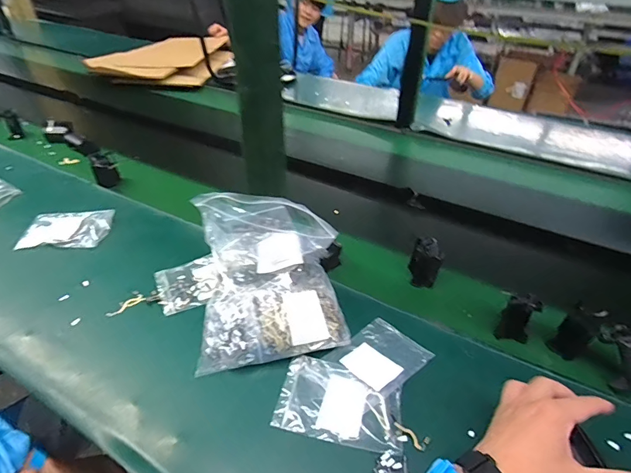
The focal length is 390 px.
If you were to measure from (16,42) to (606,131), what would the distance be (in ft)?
8.497

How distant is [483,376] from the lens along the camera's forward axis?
50.6 centimetres

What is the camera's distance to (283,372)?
1.673 ft

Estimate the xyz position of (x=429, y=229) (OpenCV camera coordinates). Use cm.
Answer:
(23.4, -1.4, 80.3)

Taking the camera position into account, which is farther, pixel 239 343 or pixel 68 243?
pixel 68 243

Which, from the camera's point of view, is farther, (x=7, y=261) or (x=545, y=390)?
(x=7, y=261)

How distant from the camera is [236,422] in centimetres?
46.9

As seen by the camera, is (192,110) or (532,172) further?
(192,110)

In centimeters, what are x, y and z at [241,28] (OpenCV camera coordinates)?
(-8.1, -22.7, 42.8)

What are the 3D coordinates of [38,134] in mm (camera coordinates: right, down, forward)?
(-749, -275, 1061)

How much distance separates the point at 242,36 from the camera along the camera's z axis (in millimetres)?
432

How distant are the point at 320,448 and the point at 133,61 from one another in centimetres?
159.8

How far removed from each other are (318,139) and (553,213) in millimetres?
625

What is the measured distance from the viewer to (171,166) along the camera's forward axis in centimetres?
111.5

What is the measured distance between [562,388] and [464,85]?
171.4 centimetres

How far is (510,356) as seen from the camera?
0.530 m

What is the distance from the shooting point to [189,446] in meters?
0.448

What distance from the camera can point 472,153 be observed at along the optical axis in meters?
1.027

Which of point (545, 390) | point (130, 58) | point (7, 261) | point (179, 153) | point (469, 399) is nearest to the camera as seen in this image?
point (545, 390)

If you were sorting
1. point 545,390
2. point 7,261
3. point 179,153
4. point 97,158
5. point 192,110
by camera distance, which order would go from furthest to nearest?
point 192,110 > point 179,153 > point 97,158 > point 7,261 > point 545,390

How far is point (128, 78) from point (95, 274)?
3.366 feet

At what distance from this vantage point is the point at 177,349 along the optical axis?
54.5cm

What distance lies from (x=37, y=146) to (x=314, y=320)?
3.064ft
